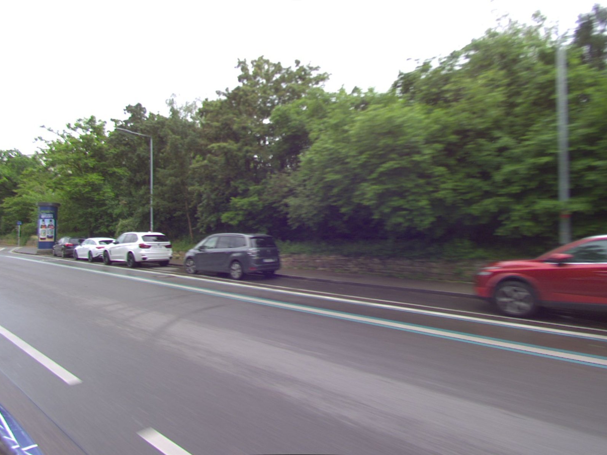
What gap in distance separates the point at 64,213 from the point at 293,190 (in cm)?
3049

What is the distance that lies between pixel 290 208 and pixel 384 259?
607 centimetres

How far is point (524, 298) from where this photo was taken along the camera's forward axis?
7.43 m

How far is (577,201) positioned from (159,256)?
1680cm

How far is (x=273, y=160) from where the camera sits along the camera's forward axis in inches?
903

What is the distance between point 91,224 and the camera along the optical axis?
3260 centimetres

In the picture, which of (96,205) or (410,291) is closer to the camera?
(410,291)

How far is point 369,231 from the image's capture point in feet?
58.5

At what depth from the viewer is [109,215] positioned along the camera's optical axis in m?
32.6

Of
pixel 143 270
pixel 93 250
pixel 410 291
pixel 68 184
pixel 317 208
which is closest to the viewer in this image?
pixel 410 291

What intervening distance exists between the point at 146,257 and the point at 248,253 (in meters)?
7.55

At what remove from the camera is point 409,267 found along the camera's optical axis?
1330 cm

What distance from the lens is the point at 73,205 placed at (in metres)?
33.3

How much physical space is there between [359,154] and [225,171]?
11944mm

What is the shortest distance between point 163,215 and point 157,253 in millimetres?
9166

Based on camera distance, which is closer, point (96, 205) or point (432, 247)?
point (432, 247)

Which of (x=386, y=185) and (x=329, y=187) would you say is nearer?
(x=386, y=185)

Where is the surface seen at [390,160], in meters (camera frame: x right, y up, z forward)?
(2.50, 1.87, 10.93)

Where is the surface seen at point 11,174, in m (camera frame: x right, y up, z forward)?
(-46.40, 8.12, 59.50)

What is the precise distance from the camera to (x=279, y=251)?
14.2m

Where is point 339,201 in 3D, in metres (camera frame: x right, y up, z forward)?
(1.44, 1.01, 15.07)

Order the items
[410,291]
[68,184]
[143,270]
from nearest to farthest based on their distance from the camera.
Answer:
1. [410,291]
2. [143,270]
3. [68,184]

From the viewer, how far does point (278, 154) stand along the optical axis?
19.5 meters
